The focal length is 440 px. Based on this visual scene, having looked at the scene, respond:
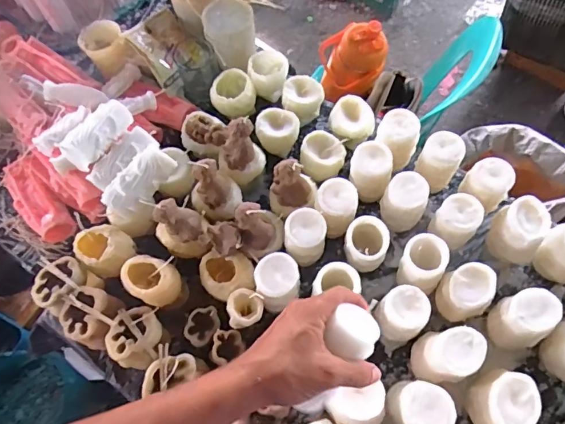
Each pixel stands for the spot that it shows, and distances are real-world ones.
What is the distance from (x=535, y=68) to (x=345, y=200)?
139.9cm

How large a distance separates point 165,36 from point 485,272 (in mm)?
700

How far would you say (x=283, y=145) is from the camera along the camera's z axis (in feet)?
2.457

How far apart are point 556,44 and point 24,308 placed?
174.0cm

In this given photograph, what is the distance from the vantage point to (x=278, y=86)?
796mm

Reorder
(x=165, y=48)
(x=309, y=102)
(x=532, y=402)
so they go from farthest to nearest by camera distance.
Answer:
(x=165, y=48) > (x=309, y=102) > (x=532, y=402)

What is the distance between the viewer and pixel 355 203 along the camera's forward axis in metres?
0.628

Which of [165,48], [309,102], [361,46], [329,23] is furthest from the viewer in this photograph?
[329,23]

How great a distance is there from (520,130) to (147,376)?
0.881 metres

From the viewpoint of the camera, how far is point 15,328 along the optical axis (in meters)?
1.185

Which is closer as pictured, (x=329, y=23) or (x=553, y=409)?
(x=553, y=409)

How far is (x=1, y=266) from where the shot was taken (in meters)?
1.163

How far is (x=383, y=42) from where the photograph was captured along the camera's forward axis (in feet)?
3.128

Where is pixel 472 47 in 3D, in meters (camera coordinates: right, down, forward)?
(0.401, -0.346, 0.906)

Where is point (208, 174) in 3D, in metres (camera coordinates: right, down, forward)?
(-0.102, -0.053, 0.629)

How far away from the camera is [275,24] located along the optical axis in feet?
5.912

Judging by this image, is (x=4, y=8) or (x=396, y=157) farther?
(x=4, y=8)

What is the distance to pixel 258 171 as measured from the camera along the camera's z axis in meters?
0.709

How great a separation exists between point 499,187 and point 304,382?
0.417 metres

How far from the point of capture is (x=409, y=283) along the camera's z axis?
59.9cm

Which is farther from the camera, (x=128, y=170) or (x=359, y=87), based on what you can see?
(x=359, y=87)

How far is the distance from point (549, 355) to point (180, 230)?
53.2 cm

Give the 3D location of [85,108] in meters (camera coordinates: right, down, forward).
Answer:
(-0.318, -0.168, 0.744)
